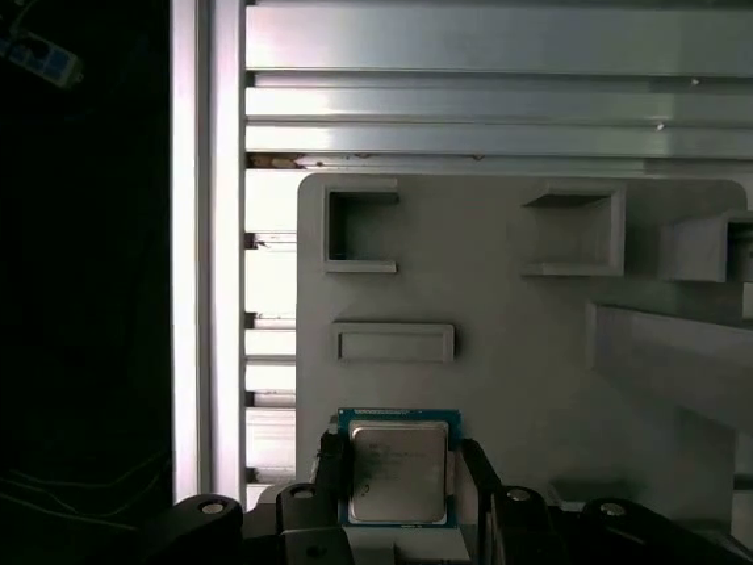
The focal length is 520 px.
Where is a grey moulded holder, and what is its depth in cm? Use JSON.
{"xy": [577, 237], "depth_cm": 24.8}
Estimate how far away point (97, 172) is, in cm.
107.4
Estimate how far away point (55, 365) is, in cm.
110.2
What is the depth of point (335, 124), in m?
0.256
